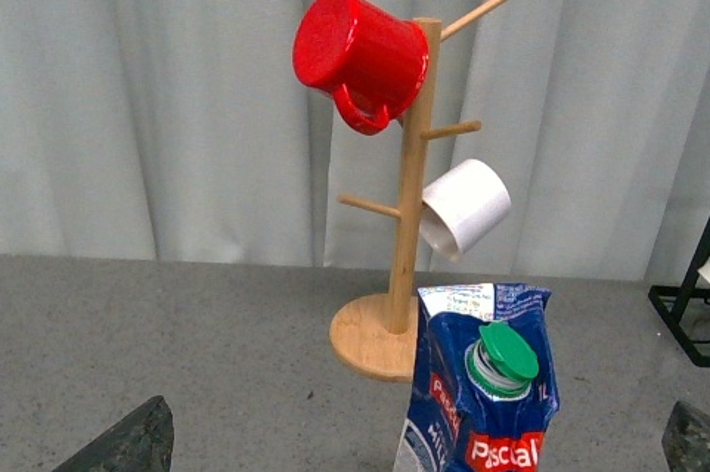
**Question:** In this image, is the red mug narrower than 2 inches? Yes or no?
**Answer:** no

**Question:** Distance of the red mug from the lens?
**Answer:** 15 inches

